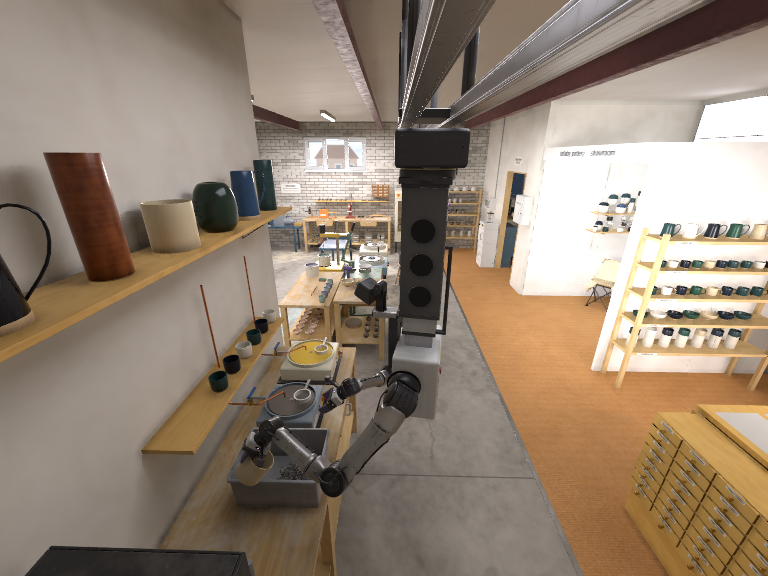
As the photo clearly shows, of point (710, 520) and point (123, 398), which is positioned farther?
point (710, 520)

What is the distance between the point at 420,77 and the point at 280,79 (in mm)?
3905

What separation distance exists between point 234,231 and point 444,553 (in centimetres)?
228.1

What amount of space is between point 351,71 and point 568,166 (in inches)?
162.12

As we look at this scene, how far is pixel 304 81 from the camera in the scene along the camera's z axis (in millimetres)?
3664

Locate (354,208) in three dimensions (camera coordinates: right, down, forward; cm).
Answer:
(-77.6, -209.2, 860.4)

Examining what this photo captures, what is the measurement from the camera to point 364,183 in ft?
27.428

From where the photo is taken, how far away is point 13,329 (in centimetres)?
64.2

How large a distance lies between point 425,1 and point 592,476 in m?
3.274

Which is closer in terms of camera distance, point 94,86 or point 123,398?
point 94,86

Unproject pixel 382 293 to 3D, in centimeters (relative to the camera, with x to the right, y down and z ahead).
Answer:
(-0.6, 2.1, 127.3)

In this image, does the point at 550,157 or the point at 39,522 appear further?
the point at 550,157

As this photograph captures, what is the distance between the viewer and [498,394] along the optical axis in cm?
343.8

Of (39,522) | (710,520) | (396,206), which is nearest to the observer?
(39,522)

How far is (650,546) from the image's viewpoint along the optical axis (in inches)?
82.57

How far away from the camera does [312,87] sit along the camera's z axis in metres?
3.983

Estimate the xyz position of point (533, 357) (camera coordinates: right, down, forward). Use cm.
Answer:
(186.3, 86.6, 407.5)

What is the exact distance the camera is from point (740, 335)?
3.603 metres

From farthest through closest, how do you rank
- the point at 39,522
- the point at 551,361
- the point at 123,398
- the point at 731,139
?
the point at 731,139
the point at 551,361
the point at 123,398
the point at 39,522

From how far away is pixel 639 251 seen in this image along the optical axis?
3.232 m

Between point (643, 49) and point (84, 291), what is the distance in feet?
10.974

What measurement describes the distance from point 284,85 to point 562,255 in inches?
194.51

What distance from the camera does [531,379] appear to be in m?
3.672
